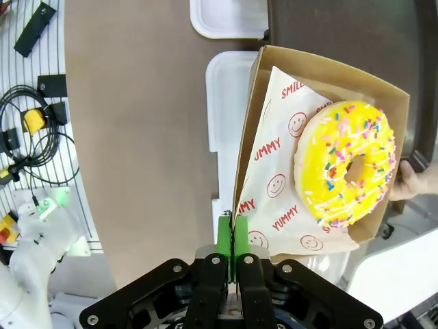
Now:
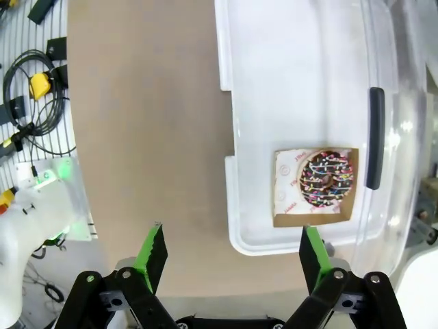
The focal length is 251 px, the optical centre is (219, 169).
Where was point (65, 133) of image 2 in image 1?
[61, 165]
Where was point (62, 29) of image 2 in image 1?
[52, 64]
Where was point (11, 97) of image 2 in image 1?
[3, 129]
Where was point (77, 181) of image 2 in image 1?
[75, 206]
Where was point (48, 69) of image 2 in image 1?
[40, 105]
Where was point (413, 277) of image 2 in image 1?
[364, 273]
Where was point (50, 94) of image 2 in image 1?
[45, 130]
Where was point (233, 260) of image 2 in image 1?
hidden
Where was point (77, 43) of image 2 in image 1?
[79, 99]
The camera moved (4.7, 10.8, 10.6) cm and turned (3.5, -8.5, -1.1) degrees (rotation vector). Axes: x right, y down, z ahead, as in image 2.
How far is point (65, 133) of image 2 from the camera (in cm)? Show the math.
Match in image 1: (61, 165)
Lens distortion: too large to triangulate
Depth ≈ 54.2 cm
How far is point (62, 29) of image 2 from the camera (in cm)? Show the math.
Match in image 1: (52, 64)
Lens distortion: too large to triangulate
Depth ≈ 46.7 cm
